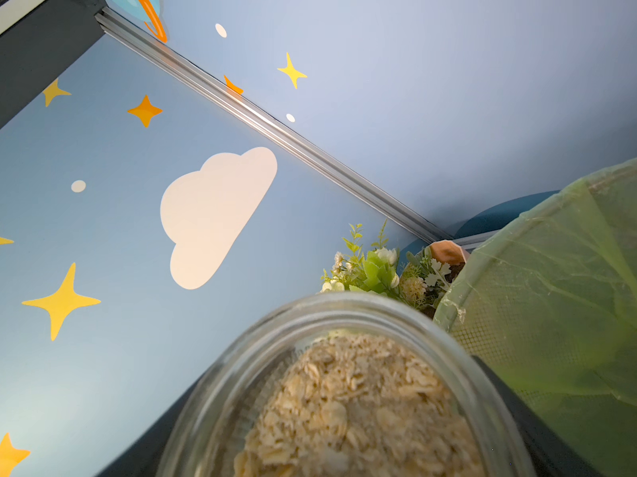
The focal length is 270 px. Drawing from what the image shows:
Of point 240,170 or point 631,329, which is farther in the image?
point 240,170

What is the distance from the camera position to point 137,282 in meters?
0.506

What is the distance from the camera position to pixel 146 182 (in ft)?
1.744

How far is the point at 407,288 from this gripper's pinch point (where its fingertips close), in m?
0.364

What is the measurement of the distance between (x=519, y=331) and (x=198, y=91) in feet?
2.176

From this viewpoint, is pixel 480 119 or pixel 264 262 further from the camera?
pixel 264 262

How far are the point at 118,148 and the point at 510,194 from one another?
72.5 cm

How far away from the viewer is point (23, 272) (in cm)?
47.1

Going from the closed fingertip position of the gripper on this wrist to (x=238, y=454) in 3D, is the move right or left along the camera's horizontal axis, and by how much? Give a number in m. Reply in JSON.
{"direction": "left", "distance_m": 0.029}

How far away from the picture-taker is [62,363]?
46.8 cm

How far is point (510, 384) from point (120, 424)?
1.879 ft

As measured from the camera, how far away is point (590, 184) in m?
0.150

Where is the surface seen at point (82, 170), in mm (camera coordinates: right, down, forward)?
(-424, -115, 510)

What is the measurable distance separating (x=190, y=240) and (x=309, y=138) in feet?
1.022

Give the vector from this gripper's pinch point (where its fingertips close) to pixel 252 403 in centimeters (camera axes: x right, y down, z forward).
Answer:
(-2.7, -0.2, -1.7)

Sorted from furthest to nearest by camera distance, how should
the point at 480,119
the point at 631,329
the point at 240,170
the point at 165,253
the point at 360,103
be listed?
the point at 240,170 > the point at 165,253 > the point at 360,103 > the point at 480,119 > the point at 631,329

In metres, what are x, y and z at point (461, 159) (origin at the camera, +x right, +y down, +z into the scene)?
(0.240, -0.123, 0.425)

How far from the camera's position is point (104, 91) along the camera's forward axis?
537 millimetres

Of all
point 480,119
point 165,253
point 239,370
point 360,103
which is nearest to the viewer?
point 239,370

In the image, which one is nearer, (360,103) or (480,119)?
(480,119)

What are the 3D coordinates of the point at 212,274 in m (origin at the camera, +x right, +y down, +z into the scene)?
(-0.202, 0.063, 0.537)

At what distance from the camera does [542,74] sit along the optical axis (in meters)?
0.266

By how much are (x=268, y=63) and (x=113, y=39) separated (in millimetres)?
358

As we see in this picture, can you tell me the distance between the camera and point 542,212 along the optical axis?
17.2 centimetres

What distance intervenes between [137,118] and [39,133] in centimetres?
15.3

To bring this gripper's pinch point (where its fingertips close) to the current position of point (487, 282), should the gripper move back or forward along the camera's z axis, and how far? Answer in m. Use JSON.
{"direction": "forward", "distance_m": 0.099}

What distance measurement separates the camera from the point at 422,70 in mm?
331
